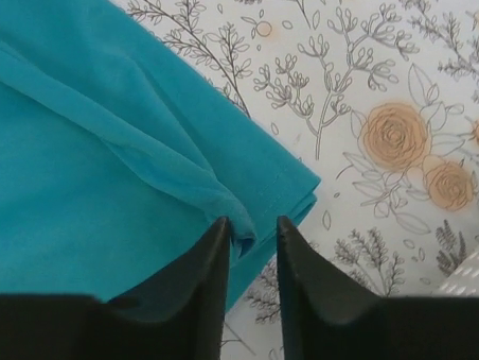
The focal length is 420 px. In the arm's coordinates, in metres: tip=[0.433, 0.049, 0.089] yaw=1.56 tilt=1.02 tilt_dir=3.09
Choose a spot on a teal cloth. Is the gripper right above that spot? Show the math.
Teal cloth: at (80, 156)
Spot straight below the gripper: (246, 228)
Gap right in the image ≈ -0.086 m
Gap up in the image ≈ 0.037 m
Image right, in the arm's axes = (cos(yaw), sin(yaw)) = (cos(1.56), sin(1.56)) = (0.011, 1.000)
Image up, in the arm's axes = (-sin(yaw), cos(yaw)) = (-1.000, 0.011)
Move = gap right × image right + gap up × image up = -0.086 × (0.011, 1.000) + 0.037 × (-1.000, 0.011) = (-0.038, -0.086) m
Target = tip + move = (0.433, 0.049) + (-0.038, -0.086) = (0.395, -0.037) m
Distance to move = √((-0.038)² + (-0.086)²) = 0.094 m
Lined up (within 0.02 m)? 0.094 ≥ 0.02, so no
